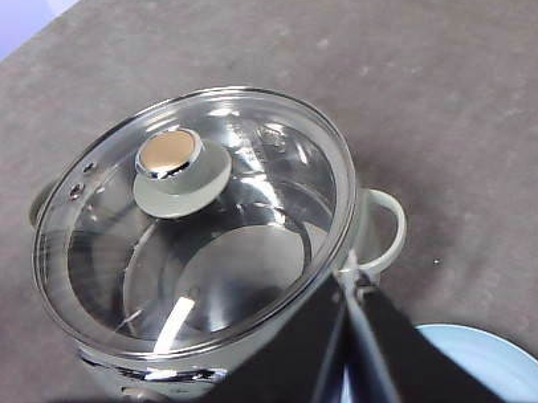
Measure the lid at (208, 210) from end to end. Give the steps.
Real span: about 23.7 cm
Edge pixels: (54, 314), (335, 126)
Span in the image = sqrt((335 - 54)^2 + (314 - 126)^2) = 338 px
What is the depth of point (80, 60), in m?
0.811
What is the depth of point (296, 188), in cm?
53.3
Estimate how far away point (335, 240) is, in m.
0.399
